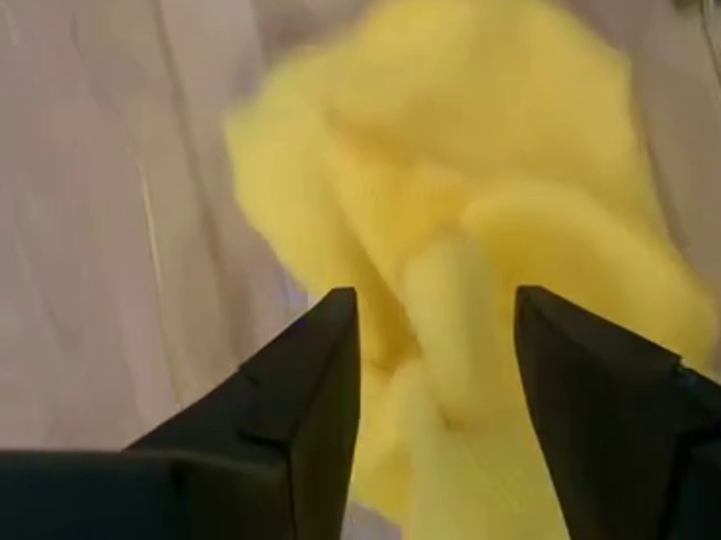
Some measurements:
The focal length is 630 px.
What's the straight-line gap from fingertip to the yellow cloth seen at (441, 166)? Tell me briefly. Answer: roughly 108 mm
